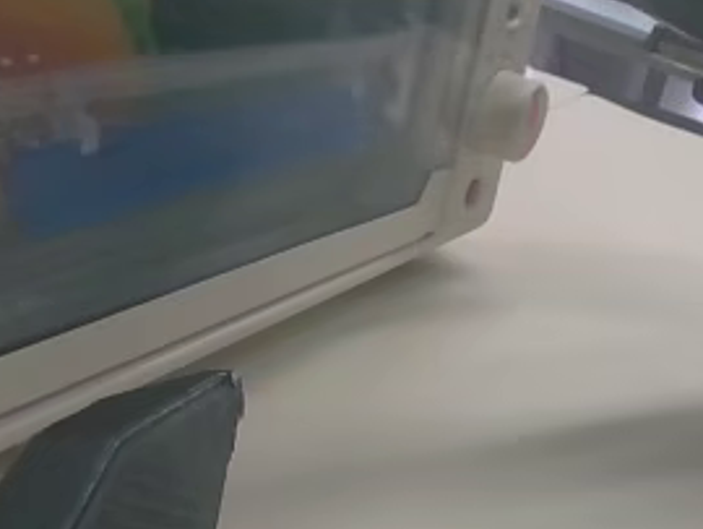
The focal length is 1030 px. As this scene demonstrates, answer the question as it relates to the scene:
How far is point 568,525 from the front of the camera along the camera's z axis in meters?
0.291

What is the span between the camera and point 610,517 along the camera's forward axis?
297 millimetres

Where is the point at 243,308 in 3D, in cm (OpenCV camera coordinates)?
(-3.2, 1.4, 32.4)

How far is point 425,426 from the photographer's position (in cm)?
32.6

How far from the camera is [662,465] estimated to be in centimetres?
32.6

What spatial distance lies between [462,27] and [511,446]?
0.148 meters

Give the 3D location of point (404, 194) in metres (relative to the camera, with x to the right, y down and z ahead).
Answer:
(0.020, -0.025, 0.378)

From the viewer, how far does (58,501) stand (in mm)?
72

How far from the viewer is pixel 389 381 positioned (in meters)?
0.345

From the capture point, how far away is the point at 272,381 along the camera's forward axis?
334mm

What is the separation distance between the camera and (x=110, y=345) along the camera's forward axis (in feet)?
0.923

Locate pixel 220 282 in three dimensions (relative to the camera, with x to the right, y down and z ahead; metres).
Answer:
(-0.037, 0.006, 0.309)

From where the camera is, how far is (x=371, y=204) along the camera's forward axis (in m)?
0.362
